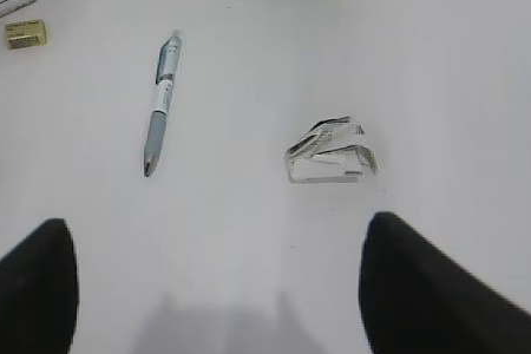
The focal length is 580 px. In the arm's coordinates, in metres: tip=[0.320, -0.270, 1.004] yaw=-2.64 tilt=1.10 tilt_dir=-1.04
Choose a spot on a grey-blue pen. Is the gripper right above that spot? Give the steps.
Grey-blue pen: at (159, 104)
Where the gripper would land: below the image
Offset right in the image ≈ -0.053 m
Offset up in the image ≈ 0.232 m
Image right, in the arm's axes = (cos(yaw), sin(yaw)) = (cos(-2.64), sin(-2.64)) = (-0.877, -0.481)
Image up, in the arm's axes = (-sin(yaw), cos(yaw)) = (0.481, -0.877)
Move = offset right × image right + offset up × image up = -0.053 × (-0.877, -0.481) + 0.232 × (0.481, -0.877) = (0.158, -0.178) m
New position = tip + move = (0.320, -0.270) + (0.158, -0.178) = (0.478, -0.448) m
Distance to move = √(0.158² + (-0.178)²) = 0.238 m
Lined up (within 0.02 m)? 0.238 ≥ 0.02, so no
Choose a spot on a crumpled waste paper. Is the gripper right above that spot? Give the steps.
Crumpled waste paper: at (333, 151)
Where the gripper would land: below the image
Offset right in the image ≈ 0.070 m
Offset up in the image ≈ 0.186 m
Image right, in the arm's axes = (cos(yaw), sin(yaw)) = (cos(-2.64), sin(-2.64)) = (-0.877, -0.481)
Image up, in the arm's axes = (-sin(yaw), cos(yaw)) = (0.481, -0.877)
Move = offset right × image right + offset up × image up = 0.070 × (-0.877, -0.481) + 0.186 × (0.481, -0.877) = (0.028, -0.197) m
New position = tip + move = (0.320, -0.270) + (0.028, -0.197) = (0.348, -0.467) m
Distance to move = √(0.028² + (-0.197)²) = 0.199 m
Lined up (within 0.02 m)? 0.199 ≥ 0.02, so no
